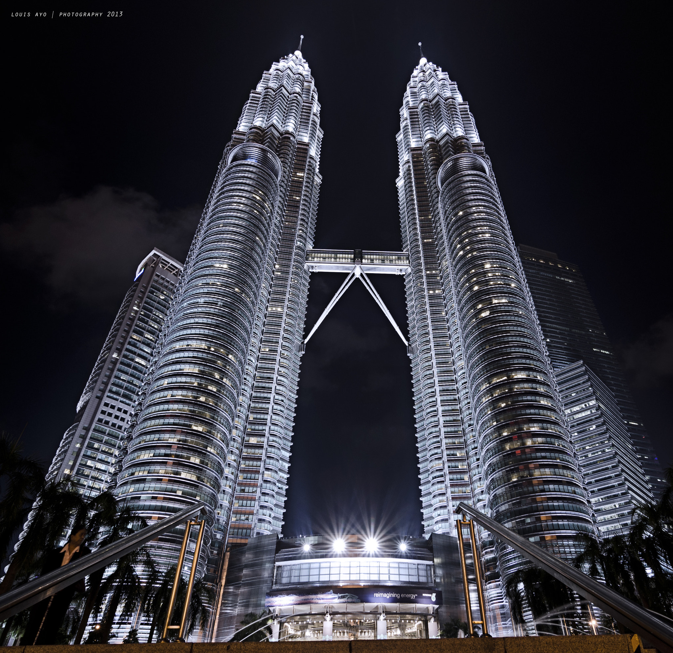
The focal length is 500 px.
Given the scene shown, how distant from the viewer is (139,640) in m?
65.4

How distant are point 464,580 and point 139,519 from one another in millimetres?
43358

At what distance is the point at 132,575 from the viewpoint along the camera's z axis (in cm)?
3838

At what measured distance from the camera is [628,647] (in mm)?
5980

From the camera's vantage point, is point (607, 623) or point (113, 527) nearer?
point (113, 527)

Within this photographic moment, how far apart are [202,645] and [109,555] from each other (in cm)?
224

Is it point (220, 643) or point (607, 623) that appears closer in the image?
point (220, 643)

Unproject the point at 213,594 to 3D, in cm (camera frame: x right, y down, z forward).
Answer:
(-1712, 3730, 6994)

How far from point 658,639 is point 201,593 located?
76.7m

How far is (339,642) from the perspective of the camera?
5.98 metres

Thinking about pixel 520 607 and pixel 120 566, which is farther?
pixel 520 607

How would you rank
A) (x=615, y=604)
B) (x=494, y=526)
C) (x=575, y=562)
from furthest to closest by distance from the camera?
(x=575, y=562), (x=494, y=526), (x=615, y=604)

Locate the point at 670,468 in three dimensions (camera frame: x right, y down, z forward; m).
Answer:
(21.55, 9.15, 32.41)

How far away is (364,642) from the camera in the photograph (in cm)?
627

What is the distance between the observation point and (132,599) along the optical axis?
37.7 meters

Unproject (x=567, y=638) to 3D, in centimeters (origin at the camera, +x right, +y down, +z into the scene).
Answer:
(297, 401, 648)

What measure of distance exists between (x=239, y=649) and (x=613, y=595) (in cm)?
457

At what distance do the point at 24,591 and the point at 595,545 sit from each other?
4913cm

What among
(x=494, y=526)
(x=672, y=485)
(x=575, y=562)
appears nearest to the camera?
(x=494, y=526)

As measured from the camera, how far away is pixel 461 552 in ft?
41.0

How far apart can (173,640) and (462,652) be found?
6.37 metres

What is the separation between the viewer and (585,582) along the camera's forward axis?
615 centimetres

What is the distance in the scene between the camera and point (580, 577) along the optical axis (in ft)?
20.6
